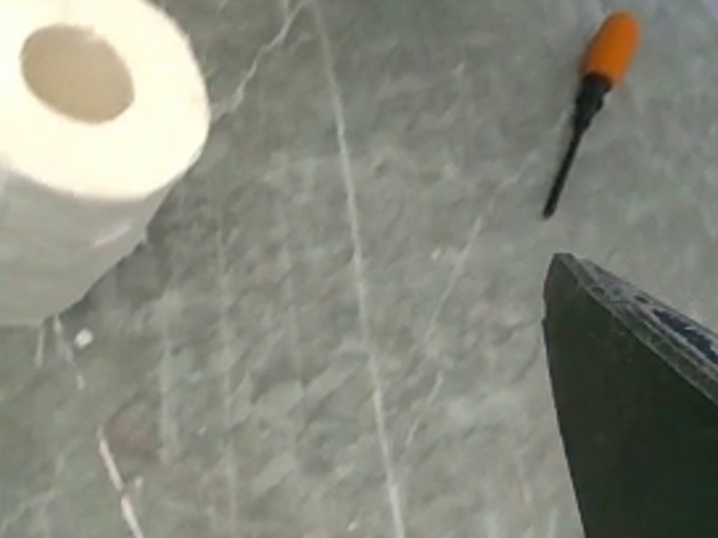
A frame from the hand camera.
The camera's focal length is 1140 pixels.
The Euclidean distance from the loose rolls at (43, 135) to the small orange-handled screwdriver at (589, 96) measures 17 inches.
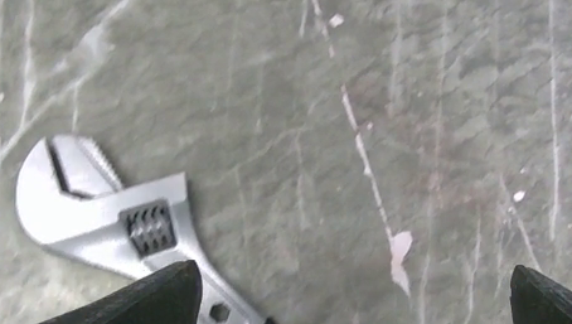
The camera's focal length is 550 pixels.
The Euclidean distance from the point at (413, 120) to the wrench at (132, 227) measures 6 inches.
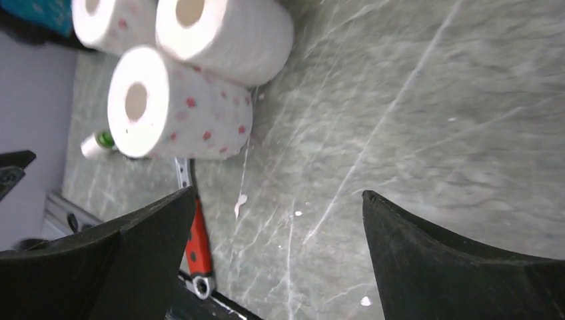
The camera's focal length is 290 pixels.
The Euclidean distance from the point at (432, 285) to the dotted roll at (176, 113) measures 10 inches.
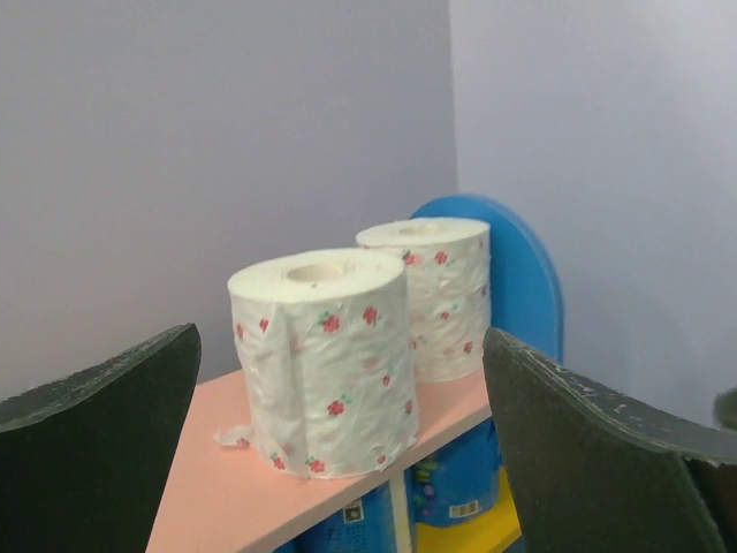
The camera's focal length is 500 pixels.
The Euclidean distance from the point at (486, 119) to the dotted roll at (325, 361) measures 21 inches.
